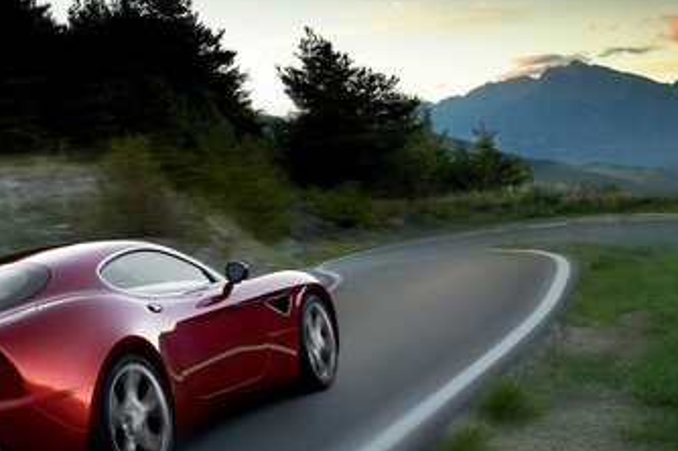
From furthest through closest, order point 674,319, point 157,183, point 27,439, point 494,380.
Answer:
point 157,183, point 674,319, point 494,380, point 27,439

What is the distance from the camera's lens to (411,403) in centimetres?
766

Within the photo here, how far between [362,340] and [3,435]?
5.86 meters

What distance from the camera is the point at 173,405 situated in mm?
6175

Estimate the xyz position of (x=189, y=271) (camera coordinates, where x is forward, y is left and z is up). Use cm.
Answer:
(717, 90, -28)

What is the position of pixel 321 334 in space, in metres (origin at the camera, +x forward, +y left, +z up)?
(8.38, 0.12, -0.76)

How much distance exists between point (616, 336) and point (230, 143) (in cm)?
1907

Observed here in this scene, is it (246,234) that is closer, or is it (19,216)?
(19,216)

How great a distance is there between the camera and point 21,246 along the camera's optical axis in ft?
46.9

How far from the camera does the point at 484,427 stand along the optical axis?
656 cm

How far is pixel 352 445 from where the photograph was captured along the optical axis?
6520 millimetres

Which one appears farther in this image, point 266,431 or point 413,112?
point 413,112

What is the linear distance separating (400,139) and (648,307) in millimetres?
54481

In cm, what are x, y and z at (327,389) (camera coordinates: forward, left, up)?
(828, 8, -113)

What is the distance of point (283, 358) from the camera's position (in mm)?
7704

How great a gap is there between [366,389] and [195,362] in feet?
6.72

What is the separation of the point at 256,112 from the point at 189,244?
1958 inches

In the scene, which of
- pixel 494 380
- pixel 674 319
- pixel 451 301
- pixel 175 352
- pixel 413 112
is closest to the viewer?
pixel 175 352

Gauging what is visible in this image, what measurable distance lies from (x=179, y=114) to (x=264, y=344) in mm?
38102

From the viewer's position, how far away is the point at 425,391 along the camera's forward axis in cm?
809

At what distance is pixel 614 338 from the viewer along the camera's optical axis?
10.4m

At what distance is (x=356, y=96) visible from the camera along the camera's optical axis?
67.0 metres
